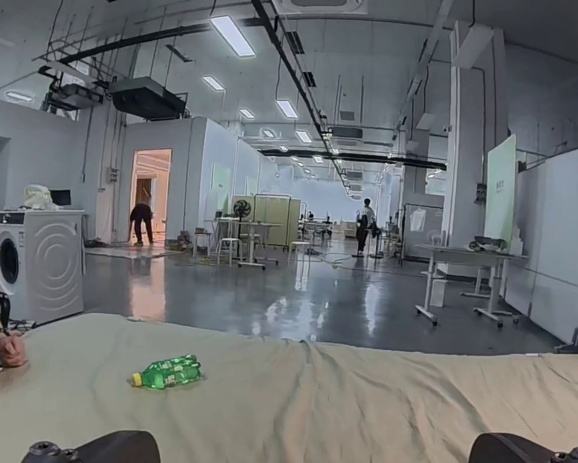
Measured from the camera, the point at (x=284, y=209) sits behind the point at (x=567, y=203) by 4.6 m.
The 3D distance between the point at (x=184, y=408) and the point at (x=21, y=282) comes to 2.2 m.
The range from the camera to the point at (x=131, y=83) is 6.0 m.
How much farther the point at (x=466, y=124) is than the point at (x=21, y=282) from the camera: 3.5 m.
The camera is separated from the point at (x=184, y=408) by 0.6 m.
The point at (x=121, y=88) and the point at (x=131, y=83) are 0.2 m apart.
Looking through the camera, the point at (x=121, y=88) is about 6.0 m away.
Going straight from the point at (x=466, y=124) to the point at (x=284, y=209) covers 3.9 m.
